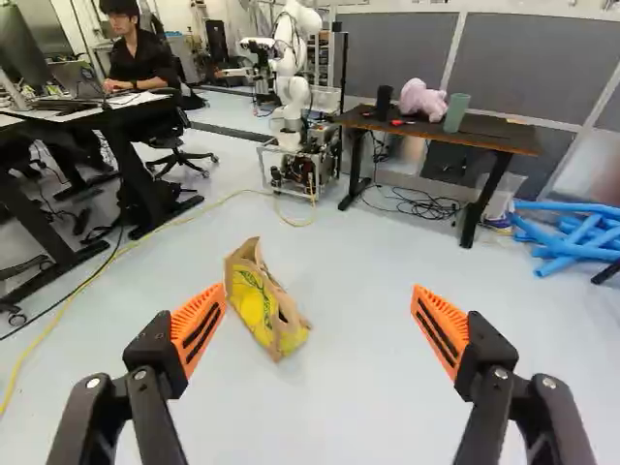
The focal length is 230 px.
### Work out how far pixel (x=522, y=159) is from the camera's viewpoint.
roughly 4.9 feet

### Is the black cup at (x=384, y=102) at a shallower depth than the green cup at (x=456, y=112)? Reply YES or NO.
NO

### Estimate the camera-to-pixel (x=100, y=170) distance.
roughly 7.6 feet

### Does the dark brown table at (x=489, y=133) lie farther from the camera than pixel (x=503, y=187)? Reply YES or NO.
NO

